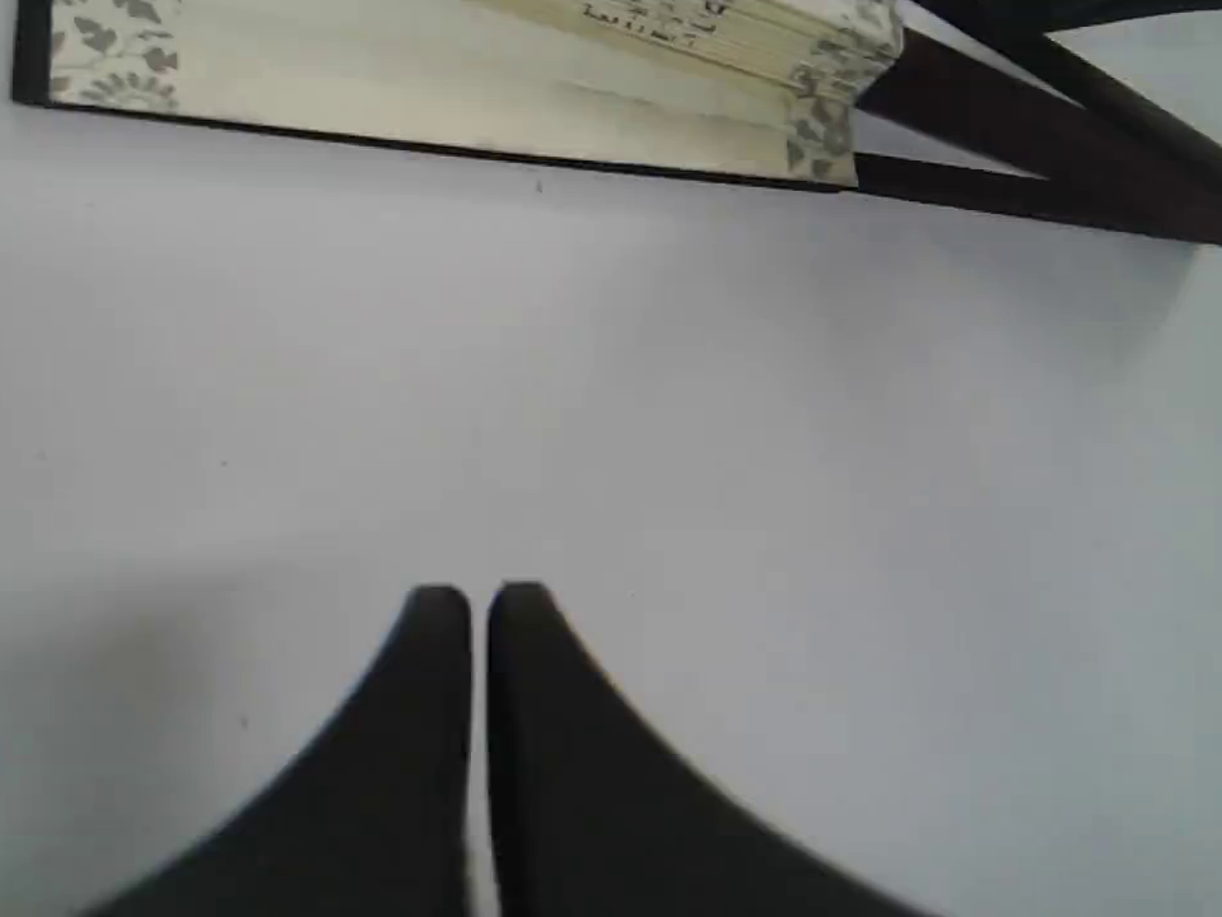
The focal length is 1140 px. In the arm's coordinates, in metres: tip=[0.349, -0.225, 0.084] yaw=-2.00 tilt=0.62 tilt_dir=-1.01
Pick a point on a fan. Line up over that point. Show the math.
Fan: at (456, 91)
Spot straight below the gripper: (267, 630)
Offset right in the picture ≈ 0.040 m
Offset up in the picture ≈ 0.115 m
Picture right, in the arm's axes = (cos(yaw), sin(yaw)) = (cos(-2.00), sin(-2.00)) = (-0.416, -0.909)
Picture up, in the arm's axes = (-sin(yaw), cos(yaw)) = (0.909, -0.416)
Move = offset right × picture right + offset up × picture up = 0.040 × (-0.416, -0.909) + 0.115 × (0.909, -0.416) = (0.088, -0.084) m
Target = tip + move = (0.349, -0.225) + (0.088, -0.084) = (0.437, -0.309) m
Length of the move = √(0.088² + (-0.084)²) = 0.122 m
Lined up to begin with (within 0.02 m)? 0.122 ≥ 0.02, so no
